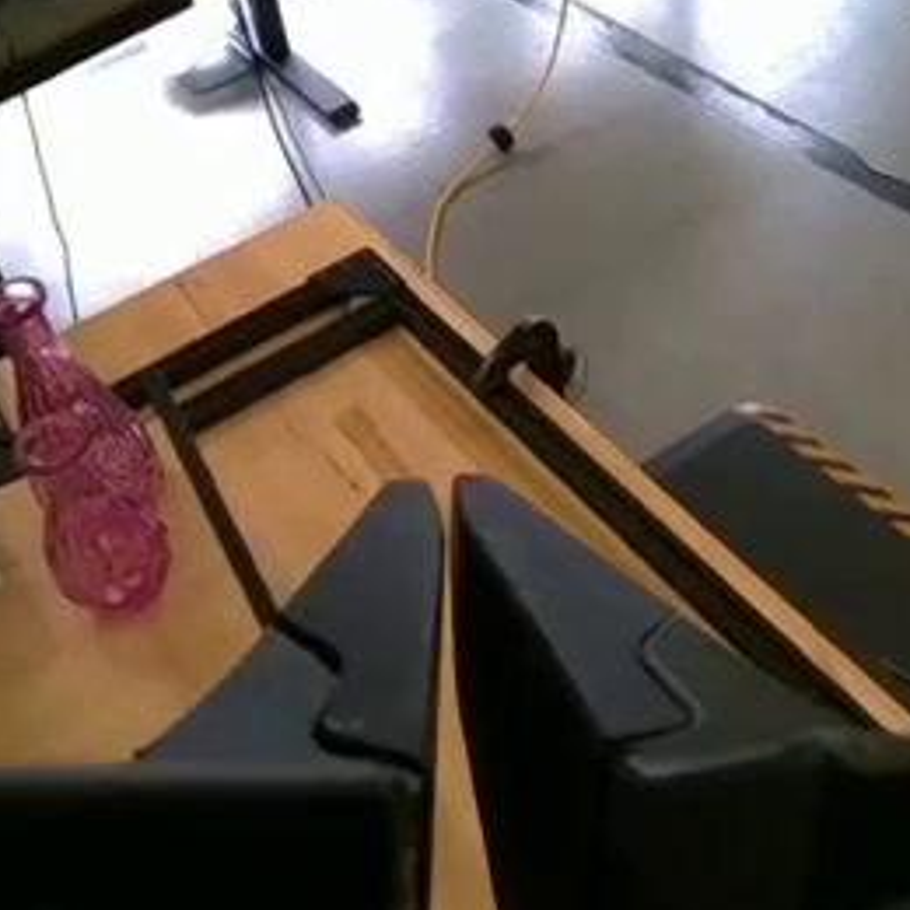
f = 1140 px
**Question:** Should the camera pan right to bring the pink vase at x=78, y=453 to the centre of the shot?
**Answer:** no

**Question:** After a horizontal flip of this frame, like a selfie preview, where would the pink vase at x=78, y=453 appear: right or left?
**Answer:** right

